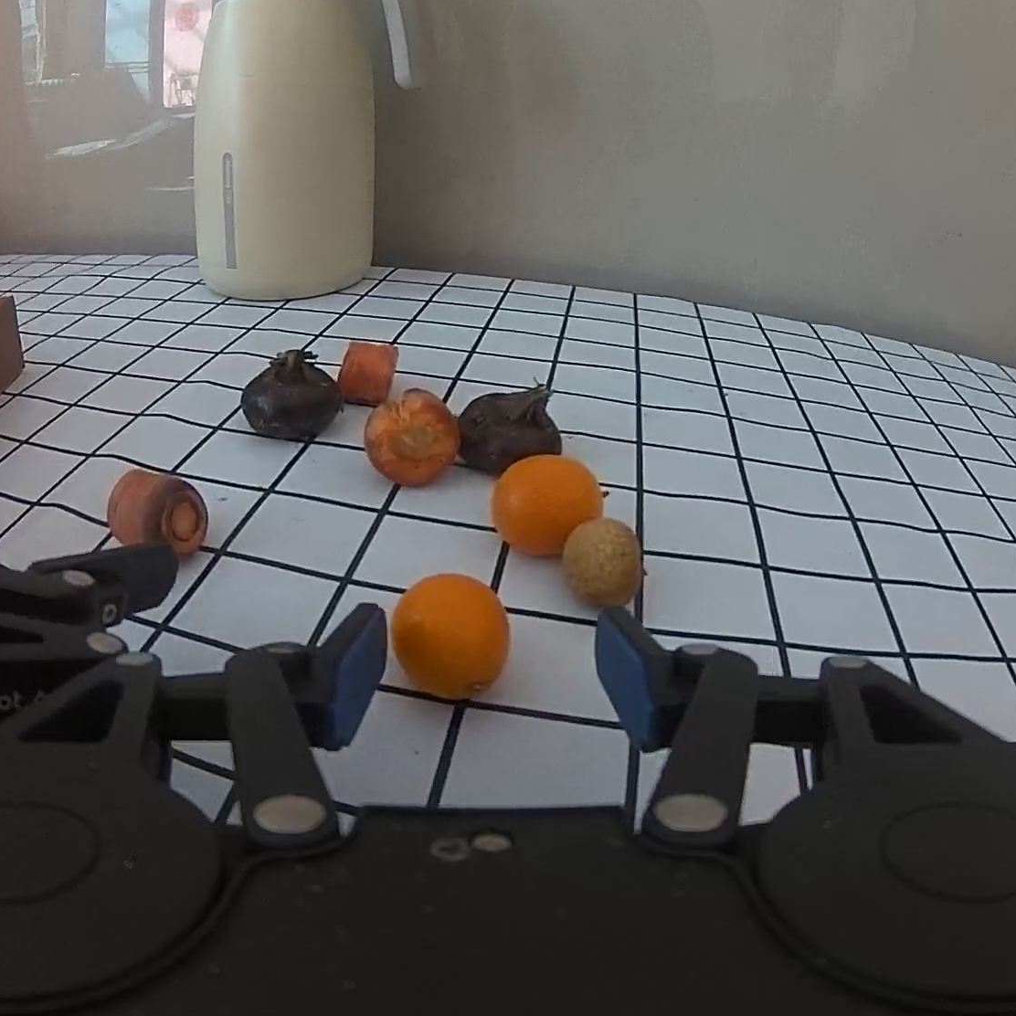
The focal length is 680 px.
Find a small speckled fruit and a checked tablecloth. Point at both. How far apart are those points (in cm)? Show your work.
Small speckled fruit: pixel (600, 562), depth: about 20.1 cm
Checked tablecloth: pixel (829, 423), depth: about 34.2 cm
Gap in the image plane: about 16.0 cm
Depth gap = 34.2 - 20.1 = 14.1 cm
Total distance = sqrt(gap in the image plane^2 + depth gap^2) = sqrt(16.0^2 + 14.1^2) = 21.3 cm
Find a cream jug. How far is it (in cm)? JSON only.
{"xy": [286, 112], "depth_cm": 38.7}
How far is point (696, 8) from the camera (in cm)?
41.7
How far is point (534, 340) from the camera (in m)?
0.411
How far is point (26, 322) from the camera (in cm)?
40.7
